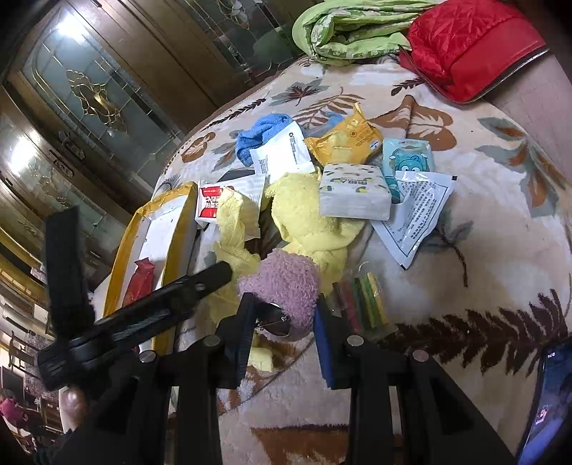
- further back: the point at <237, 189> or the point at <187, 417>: point at <237, 189>
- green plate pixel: can't see any green plate
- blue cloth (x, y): <260, 134>
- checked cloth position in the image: no checked cloth in view
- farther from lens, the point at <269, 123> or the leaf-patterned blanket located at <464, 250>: point at <269, 123>
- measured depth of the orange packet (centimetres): 19.7
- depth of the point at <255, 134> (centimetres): 27.9
